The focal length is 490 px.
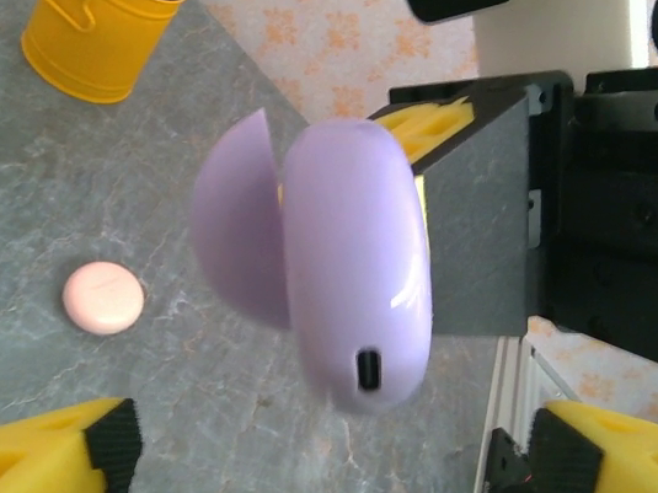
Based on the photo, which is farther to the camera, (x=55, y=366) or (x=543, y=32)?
(x=55, y=366)

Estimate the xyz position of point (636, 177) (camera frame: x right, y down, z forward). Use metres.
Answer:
(0.071, -0.016, 0.110)

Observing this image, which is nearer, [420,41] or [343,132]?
[343,132]

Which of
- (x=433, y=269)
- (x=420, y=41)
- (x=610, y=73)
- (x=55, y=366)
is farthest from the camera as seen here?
(x=420, y=41)

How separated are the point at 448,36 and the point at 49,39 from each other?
0.432 m

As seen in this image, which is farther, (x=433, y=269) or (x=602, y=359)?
(x=602, y=359)

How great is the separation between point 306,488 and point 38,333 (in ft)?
0.700

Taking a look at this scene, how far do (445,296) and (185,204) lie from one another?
0.357m

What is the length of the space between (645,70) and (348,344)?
103mm

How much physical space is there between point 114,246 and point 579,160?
0.322 m

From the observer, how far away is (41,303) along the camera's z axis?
0.301 metres

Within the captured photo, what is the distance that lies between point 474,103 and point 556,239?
0.043 metres

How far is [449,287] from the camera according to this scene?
0.103 metres

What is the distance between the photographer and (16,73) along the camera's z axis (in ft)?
1.238

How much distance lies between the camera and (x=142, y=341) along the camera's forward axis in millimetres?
331

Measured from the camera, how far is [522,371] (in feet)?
2.194

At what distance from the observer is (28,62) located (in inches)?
15.33

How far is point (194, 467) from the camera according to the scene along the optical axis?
1.020ft

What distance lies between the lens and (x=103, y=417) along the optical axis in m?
0.083

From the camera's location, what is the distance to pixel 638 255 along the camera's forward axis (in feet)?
0.375

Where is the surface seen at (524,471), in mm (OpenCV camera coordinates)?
(214, 246, 526)

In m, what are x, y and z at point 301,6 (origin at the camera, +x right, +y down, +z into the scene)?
(-0.036, -0.318, 0.637)

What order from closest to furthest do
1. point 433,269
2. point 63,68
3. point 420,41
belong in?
point 433,269, point 63,68, point 420,41
